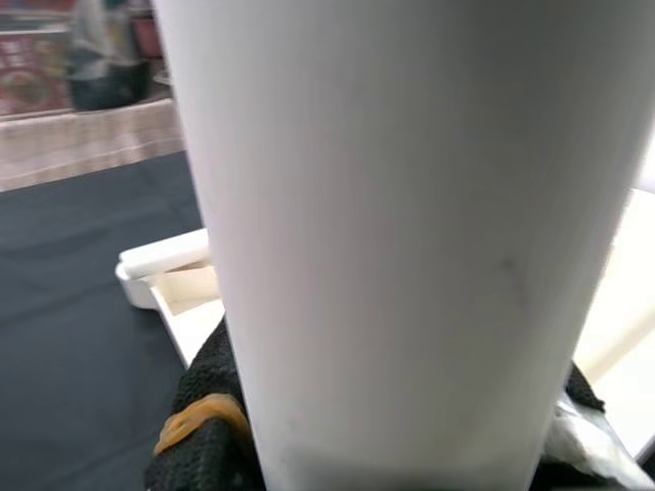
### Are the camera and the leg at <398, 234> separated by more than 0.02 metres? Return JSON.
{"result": true}

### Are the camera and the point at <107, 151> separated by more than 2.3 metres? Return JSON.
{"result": false}

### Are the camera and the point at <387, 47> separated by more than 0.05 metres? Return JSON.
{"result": false}

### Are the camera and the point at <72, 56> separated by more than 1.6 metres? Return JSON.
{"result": false}

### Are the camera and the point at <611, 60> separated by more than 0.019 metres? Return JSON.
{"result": true}

